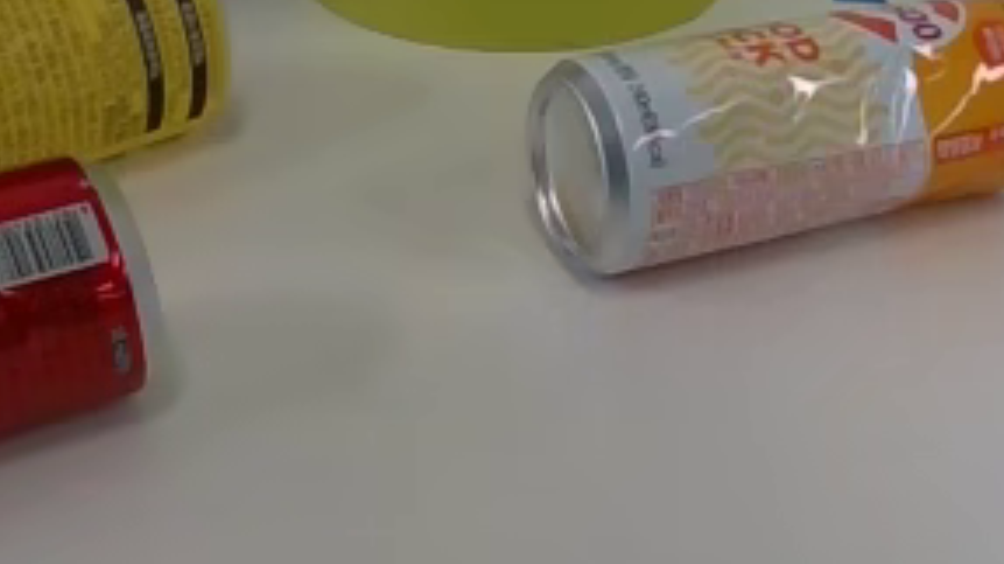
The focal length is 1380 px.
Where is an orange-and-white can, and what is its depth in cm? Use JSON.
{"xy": [613, 162], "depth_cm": 31.2}
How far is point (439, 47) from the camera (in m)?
0.452
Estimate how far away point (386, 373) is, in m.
0.314
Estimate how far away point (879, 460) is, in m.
0.292
